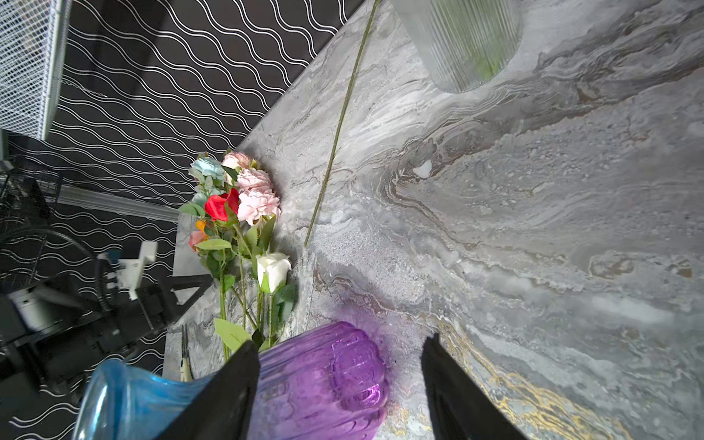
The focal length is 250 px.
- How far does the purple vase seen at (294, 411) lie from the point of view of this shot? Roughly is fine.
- 18 centimetres
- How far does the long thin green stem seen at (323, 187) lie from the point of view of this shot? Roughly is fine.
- 37 centimetres
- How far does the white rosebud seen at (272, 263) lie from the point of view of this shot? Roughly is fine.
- 36 centimetres
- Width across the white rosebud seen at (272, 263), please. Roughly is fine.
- 4 centimetres
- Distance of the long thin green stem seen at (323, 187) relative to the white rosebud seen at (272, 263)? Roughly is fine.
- 13 centimetres
